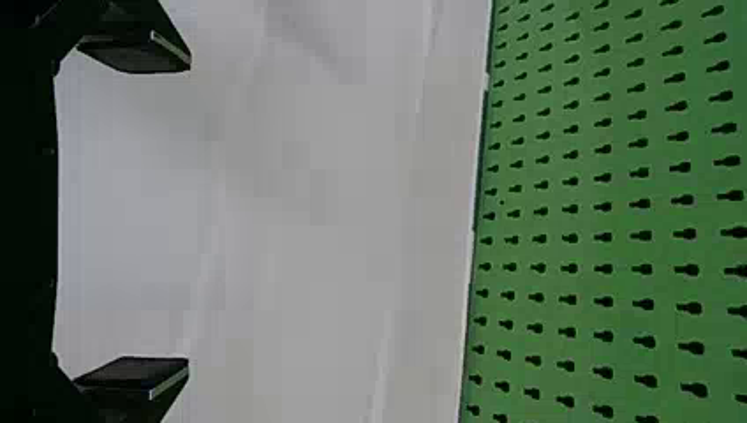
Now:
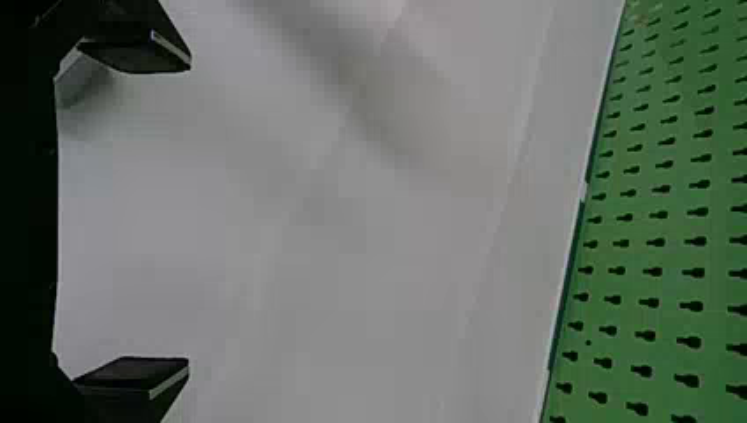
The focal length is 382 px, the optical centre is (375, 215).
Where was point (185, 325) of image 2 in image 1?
[169, 213]
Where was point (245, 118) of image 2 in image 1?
[178, 21]
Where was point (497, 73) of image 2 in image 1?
out of view
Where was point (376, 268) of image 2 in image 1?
[322, 155]
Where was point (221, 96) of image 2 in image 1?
out of view
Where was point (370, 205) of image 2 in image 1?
[308, 99]
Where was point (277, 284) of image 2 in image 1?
[241, 173]
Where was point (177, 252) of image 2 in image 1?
[144, 151]
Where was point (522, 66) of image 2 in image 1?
out of view
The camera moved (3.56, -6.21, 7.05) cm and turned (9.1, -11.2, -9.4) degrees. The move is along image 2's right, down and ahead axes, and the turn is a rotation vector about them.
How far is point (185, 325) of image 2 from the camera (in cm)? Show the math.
Same point in image 1: (169, 213)
Lens distortion: small
With the camera's turn undone = (169, 213) rotated by (-9.1, 11.2, 9.4) degrees = (254, 246)
Disparity in y = 246 - 325 = -79 px
Pixels from centre = 246 - 215 = 31 px
Depth = (focal length × move down - pixels from centre × move ahead) / disparity = (382 × (-6.21) - 31 × 7.05) / (-79) = (-2372.22 - 218.55) / (-79) = -2590.77 / (-79) = 32.8 cm
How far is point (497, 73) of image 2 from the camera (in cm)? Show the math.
Same point in image 1: out of view, so can't triangulate
Estimated depth ≈ 60.6 cm
